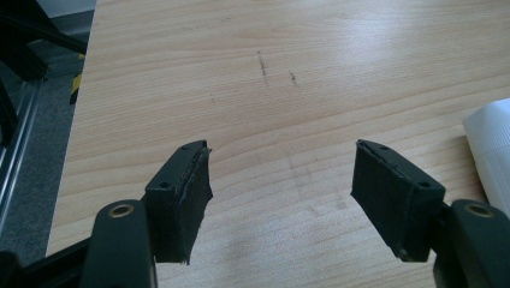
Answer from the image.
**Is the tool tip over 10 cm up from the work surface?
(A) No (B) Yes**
(A)

